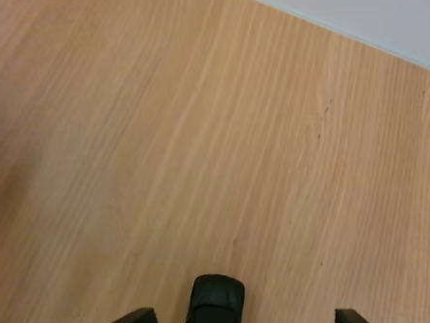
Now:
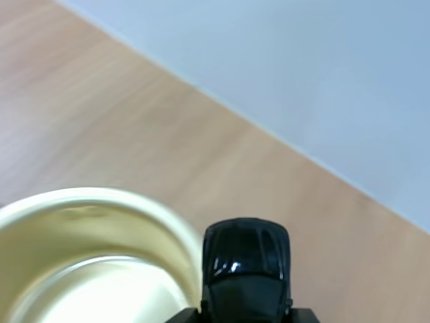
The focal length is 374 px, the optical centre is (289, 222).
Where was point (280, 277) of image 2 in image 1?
on the gripper
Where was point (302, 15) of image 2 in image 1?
out of view
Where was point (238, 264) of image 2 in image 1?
moved
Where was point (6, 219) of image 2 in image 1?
out of view
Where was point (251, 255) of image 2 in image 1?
moved
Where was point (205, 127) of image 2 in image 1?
out of view
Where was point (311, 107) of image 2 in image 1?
out of view
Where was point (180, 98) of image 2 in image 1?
out of view
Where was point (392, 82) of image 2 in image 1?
out of view
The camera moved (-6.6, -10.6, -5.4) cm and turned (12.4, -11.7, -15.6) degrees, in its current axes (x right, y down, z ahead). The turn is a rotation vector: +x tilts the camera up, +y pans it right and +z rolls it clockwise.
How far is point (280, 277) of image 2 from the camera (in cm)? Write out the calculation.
In image 1: it moves with the camera, so can't triangulate
Depth by eye ≈ 11.2 cm
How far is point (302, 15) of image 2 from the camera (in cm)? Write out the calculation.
In image 1: out of view, so can't triangulate
Depth by eye ≈ 26.5 cm
